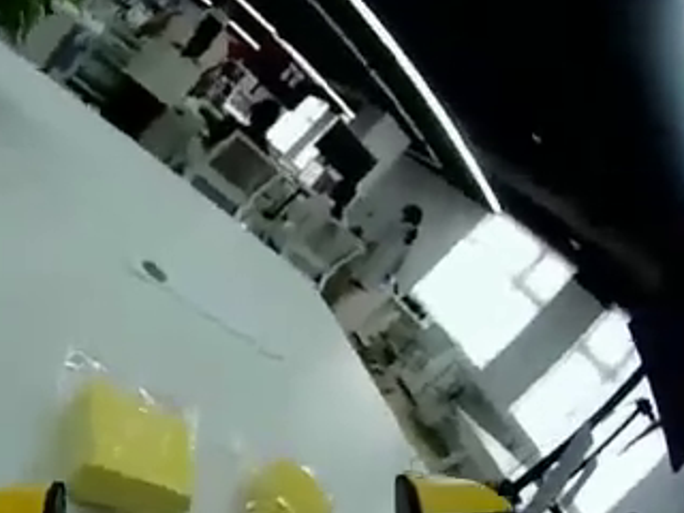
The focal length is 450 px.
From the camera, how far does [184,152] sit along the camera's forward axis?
2.96 m

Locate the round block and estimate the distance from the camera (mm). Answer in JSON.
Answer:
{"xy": [283, 503], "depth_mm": 350}

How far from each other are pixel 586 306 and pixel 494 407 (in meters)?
1.65

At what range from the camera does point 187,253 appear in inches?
28.77

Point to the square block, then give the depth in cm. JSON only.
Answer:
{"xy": [122, 456], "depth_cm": 23.7}

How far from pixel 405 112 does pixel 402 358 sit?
11.274 ft

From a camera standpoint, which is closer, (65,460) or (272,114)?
(65,460)

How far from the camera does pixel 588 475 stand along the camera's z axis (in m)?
1.70

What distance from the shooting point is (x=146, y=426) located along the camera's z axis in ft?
0.91

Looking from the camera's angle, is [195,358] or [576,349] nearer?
[195,358]

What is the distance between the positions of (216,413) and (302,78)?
11.454 ft

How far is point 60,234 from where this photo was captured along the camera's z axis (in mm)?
436

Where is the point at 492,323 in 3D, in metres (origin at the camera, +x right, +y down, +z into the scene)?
(1.923, 0.805, 5.444)

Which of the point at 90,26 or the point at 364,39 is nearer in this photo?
the point at 90,26

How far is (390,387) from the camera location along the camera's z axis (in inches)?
192.81

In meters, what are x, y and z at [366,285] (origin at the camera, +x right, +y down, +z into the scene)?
(0.228, 0.260, 4.149)

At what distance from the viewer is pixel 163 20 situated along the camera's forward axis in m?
2.34

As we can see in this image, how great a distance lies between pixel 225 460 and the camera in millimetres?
390

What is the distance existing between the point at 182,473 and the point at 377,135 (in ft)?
22.89
